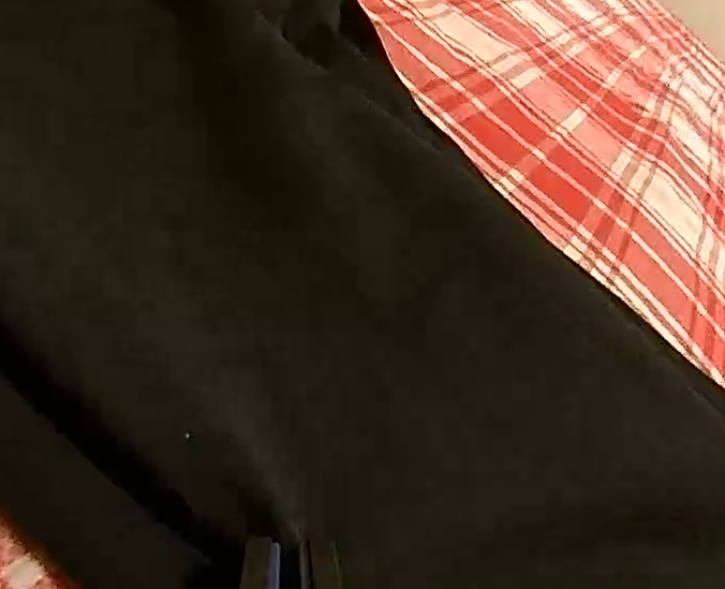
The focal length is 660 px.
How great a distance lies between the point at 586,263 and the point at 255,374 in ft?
0.564

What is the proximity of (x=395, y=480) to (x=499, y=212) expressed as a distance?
93 mm

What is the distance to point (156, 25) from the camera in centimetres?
19.7

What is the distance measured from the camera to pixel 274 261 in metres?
0.168

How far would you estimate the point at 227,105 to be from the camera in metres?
0.187

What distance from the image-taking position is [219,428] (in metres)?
0.133

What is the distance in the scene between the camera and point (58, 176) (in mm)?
154

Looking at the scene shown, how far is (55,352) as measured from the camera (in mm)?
128

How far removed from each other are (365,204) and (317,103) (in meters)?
0.036

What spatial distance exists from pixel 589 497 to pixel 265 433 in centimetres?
9.1

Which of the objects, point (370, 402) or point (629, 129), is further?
point (629, 129)

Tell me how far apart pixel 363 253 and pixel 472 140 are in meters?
0.142

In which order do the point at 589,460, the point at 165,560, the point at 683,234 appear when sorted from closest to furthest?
the point at 165,560
the point at 589,460
the point at 683,234

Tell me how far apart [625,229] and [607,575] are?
0.658 ft

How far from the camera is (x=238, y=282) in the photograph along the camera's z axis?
0.527 feet

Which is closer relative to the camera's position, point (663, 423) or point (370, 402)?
point (370, 402)

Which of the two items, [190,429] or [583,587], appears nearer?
[190,429]

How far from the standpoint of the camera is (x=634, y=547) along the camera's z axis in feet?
0.551

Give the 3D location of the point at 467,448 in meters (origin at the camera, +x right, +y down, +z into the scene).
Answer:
(0.026, 0.038, 0.160)

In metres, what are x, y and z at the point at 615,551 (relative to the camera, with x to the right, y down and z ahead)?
(0.072, 0.068, 0.164)

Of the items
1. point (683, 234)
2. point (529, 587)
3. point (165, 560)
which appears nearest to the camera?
point (165, 560)

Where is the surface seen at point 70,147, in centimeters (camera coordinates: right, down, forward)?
(-7.6, -4.1, 16.1)

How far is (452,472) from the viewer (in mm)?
155
